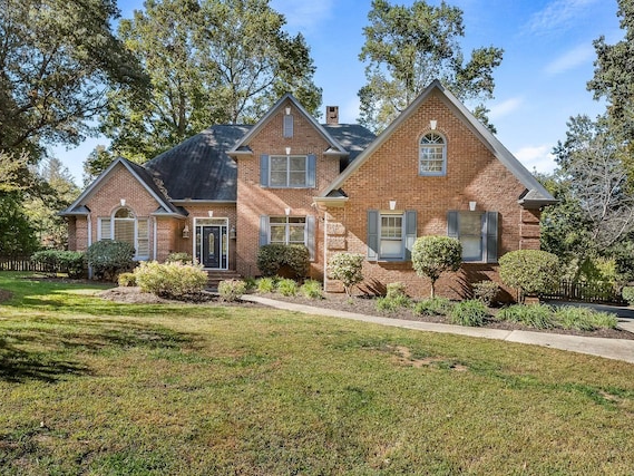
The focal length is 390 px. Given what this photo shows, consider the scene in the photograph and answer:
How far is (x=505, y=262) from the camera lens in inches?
470

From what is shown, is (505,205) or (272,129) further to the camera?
(272,129)

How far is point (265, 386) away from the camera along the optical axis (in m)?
4.82

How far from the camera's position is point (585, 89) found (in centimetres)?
2627

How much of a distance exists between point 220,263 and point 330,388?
13.8 metres

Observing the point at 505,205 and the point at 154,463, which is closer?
the point at 154,463

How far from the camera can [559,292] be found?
18.0 metres

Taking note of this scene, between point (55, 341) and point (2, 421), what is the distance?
2777 millimetres

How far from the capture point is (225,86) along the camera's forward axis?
28.4m

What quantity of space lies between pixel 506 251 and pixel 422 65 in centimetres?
2132

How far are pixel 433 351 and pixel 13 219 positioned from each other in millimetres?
26342

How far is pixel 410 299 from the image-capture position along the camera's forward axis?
12226mm

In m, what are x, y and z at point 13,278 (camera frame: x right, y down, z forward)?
(-12.25, 1.62, 15.39)

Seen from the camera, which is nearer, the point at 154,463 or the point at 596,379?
the point at 154,463

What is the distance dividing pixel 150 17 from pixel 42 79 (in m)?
8.88

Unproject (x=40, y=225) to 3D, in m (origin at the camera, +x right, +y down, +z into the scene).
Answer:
(-20.33, -0.90, 28.07)

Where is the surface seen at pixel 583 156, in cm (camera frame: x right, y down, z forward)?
(1566, -479, 2336)

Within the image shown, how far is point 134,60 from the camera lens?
23.0 meters

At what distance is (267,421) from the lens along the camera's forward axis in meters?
3.93

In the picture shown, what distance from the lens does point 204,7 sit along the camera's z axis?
26.9 metres

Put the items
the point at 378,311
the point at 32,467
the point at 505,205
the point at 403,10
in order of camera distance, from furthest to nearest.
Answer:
the point at 403,10, the point at 505,205, the point at 378,311, the point at 32,467

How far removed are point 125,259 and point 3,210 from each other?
43.4 ft

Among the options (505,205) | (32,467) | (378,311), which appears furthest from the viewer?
(505,205)
